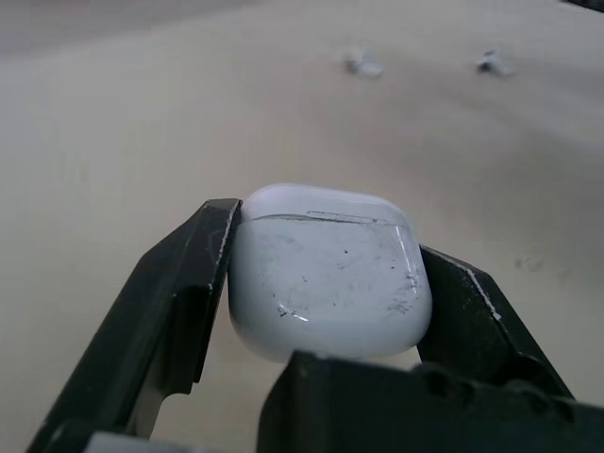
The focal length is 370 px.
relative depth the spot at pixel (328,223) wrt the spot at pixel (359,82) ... -14.4cm
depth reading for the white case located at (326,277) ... 8.0cm
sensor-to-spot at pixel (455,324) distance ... 7.6cm
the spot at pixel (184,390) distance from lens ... 6.8cm
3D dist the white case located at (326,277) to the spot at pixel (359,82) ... 18.5cm
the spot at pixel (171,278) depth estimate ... 6.4cm
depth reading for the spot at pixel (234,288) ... 8.0cm
